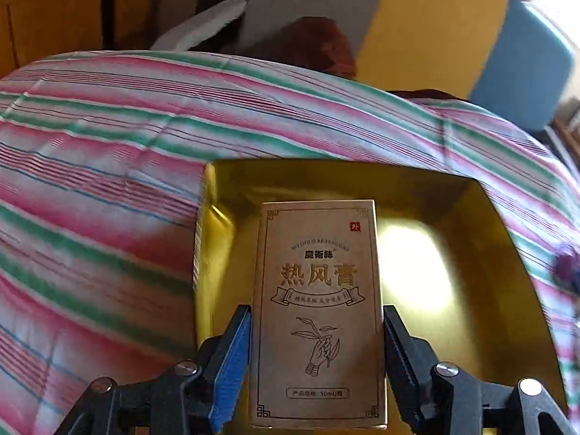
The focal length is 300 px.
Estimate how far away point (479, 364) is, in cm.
21.9
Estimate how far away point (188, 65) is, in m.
0.362
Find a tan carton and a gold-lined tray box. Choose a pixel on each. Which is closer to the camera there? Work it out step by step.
Tan carton: pixel (317, 311), depth ≈ 11.0 cm
Gold-lined tray box: pixel (467, 243), depth ≈ 29.1 cm
Depths: 11.0 < 29.1
Closer to the camera: tan carton
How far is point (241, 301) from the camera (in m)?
0.205
